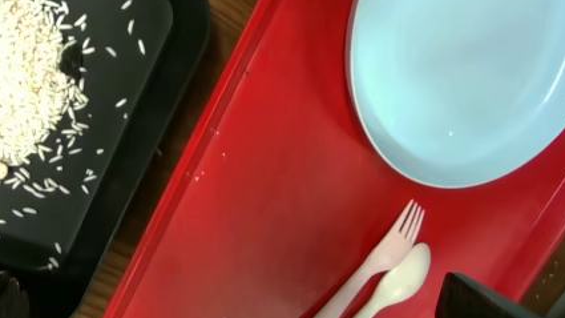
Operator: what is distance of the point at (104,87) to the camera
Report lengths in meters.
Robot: The camera is 0.206 m from the point at (104,87).
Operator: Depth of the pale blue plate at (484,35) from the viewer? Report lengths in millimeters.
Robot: About 278 mm from the camera.
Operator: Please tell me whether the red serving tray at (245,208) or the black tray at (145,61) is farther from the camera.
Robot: The red serving tray is farther.
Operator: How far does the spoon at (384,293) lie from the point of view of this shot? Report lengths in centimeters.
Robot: Somewhere near 31.9 cm.
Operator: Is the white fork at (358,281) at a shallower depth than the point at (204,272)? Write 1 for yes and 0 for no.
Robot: 0
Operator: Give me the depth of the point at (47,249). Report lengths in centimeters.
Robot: Somewhere near 22.4 cm.
